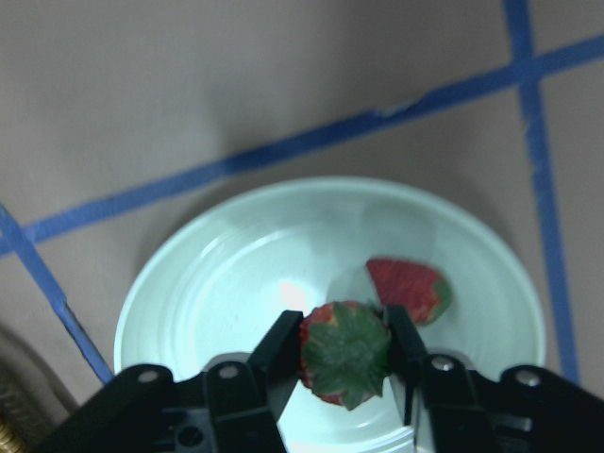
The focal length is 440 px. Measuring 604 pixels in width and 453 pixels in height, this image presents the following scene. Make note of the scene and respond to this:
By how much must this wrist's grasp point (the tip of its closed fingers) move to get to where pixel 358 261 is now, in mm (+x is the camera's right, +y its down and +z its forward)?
(12, -21, 52)

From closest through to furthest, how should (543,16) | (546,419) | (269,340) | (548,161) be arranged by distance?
(546,419)
(269,340)
(543,16)
(548,161)

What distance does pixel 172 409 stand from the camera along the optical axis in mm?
97

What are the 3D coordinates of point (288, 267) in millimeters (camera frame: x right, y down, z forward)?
(-10, 21, 212)

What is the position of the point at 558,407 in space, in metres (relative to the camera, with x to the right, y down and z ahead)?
(0.054, 0.040, 0.095)

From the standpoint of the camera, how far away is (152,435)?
9.2 cm

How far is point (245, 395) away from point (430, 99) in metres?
0.148

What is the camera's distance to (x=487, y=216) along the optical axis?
21.3 cm

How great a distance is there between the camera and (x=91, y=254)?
0.713 feet

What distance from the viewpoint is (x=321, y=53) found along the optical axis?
18.6 centimetres

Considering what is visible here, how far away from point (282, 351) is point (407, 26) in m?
0.140

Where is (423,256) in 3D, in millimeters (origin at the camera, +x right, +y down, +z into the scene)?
(53, 15, 206)

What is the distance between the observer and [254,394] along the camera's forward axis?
100mm

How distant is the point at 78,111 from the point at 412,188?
0.153m

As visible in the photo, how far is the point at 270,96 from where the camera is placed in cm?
19.2

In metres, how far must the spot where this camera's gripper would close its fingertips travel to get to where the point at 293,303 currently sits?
0.064

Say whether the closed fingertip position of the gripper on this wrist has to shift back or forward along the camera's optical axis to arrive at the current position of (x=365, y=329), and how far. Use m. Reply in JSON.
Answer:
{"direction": "back", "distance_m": 0.018}

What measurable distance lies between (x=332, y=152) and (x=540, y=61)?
96mm

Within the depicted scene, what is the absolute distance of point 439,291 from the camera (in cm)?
19.6

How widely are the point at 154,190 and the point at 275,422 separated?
148 mm

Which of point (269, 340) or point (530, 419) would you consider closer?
point (530, 419)

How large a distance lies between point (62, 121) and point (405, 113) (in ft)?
0.495

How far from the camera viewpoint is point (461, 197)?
0.209 meters

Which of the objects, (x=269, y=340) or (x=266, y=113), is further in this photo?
(x=266, y=113)

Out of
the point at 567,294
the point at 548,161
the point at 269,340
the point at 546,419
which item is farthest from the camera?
the point at 567,294

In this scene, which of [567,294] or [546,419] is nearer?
[546,419]

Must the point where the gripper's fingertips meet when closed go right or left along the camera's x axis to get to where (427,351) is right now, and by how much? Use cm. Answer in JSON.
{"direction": "right", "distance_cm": 2.1}
